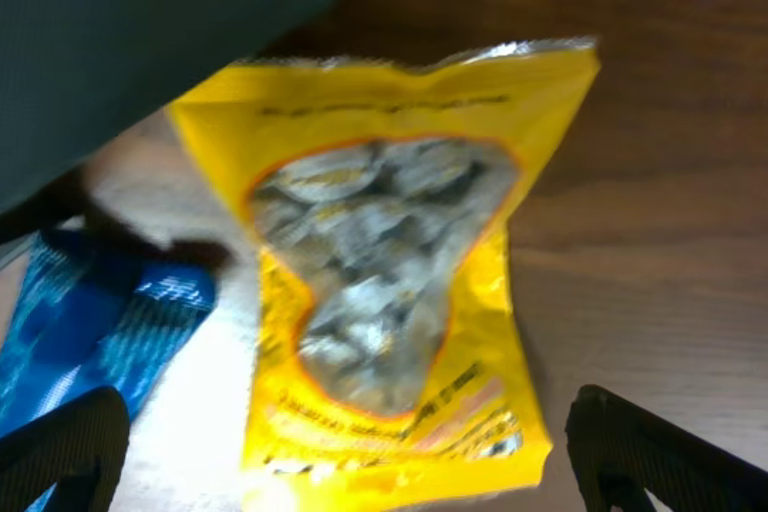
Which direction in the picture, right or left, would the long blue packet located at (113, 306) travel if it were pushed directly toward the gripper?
right

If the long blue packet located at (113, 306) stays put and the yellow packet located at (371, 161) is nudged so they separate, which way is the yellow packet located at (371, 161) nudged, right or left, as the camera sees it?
right

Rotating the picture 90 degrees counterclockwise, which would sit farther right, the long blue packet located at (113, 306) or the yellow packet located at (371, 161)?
the long blue packet

